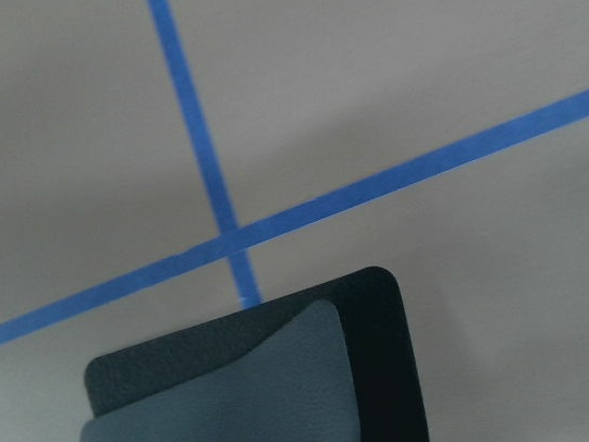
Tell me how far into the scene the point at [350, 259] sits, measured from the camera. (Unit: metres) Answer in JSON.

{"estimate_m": 0.23}

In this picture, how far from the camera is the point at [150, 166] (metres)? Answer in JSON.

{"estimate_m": 0.26}

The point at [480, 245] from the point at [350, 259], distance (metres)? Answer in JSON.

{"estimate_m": 0.06}

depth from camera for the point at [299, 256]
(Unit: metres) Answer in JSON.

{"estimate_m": 0.24}

